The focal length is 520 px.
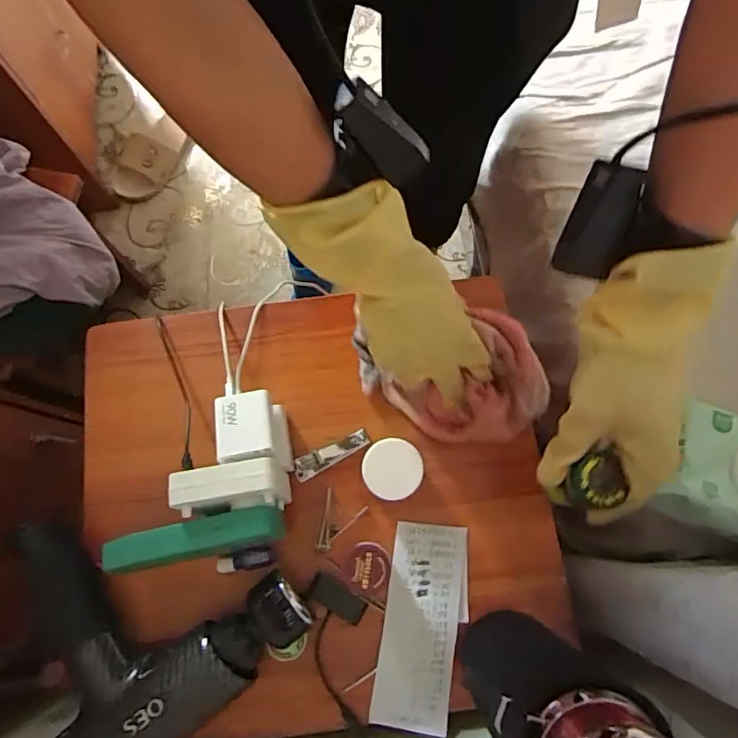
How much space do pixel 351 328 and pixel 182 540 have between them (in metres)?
0.255

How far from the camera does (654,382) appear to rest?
1.126 feet

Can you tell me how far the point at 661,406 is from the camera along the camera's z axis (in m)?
0.352

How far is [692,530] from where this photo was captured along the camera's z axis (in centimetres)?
51.1

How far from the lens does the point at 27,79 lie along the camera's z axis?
2.874ft

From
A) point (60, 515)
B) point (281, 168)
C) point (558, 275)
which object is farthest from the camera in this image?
point (60, 515)

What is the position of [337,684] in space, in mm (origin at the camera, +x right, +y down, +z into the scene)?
(-28, 277, 457)

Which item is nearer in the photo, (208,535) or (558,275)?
(208,535)

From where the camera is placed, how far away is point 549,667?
42.6 cm

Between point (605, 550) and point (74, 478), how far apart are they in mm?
703

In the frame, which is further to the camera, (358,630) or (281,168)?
(358,630)

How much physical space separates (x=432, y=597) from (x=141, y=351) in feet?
1.246

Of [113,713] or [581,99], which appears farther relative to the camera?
[581,99]

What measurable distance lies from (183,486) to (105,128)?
3.670 feet

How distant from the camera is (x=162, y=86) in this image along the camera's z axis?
0.284 meters

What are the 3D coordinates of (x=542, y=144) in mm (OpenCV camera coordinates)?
(216, -280, 648)

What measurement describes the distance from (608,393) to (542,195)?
1.266 feet

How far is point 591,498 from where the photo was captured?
37.4cm

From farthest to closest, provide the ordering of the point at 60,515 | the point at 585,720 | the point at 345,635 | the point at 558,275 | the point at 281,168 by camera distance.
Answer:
the point at 60,515 → the point at 558,275 → the point at 345,635 → the point at 281,168 → the point at 585,720

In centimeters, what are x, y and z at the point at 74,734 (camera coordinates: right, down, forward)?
(-23.2, 28.7, 40.9)

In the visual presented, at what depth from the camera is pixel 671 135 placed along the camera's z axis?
30.0 cm

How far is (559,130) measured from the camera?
653 mm

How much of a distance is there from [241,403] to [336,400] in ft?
0.336
